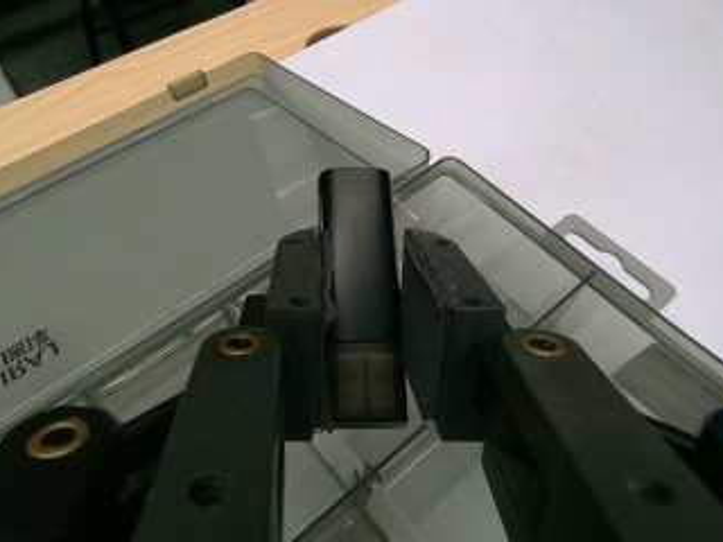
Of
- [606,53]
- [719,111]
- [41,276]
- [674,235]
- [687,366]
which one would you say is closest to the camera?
[687,366]

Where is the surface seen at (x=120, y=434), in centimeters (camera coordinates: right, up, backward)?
(-3.1, -2.1, -6.1)

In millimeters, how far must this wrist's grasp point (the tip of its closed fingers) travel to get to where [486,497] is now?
84

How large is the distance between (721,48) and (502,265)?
22.3cm

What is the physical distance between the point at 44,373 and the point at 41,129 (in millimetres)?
167

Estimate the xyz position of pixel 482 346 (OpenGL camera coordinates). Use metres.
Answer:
(0.019, -0.012, -0.080)

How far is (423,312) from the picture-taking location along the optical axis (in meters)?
0.087

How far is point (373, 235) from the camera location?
10.0 centimetres

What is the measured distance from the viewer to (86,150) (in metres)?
0.224

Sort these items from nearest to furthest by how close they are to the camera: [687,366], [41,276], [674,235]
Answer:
[687,366]
[41,276]
[674,235]

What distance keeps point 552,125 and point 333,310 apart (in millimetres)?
207

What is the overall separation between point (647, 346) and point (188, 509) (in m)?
0.153

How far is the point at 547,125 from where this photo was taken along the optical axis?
0.254 metres

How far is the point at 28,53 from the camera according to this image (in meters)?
1.381

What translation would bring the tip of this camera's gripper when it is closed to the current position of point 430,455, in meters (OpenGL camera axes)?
(0.020, -0.052, -0.047)

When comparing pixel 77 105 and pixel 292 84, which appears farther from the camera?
pixel 77 105

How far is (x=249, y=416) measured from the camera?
0.189 ft

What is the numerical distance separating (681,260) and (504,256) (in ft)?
0.257

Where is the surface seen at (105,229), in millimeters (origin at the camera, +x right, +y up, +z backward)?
(-109, 18, -200)

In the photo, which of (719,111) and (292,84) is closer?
(292,84)

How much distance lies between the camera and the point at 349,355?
0.298 ft

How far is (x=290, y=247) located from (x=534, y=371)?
0.051 metres

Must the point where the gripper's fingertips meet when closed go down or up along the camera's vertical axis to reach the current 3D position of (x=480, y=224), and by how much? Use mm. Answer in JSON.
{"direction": "up", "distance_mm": 26}

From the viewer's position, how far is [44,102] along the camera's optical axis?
0.898ft

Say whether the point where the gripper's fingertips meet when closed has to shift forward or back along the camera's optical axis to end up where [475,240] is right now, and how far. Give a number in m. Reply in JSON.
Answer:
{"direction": "forward", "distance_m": 0.085}

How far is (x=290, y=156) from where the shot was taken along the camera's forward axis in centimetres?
22.3

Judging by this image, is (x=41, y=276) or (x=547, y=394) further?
(x=41, y=276)
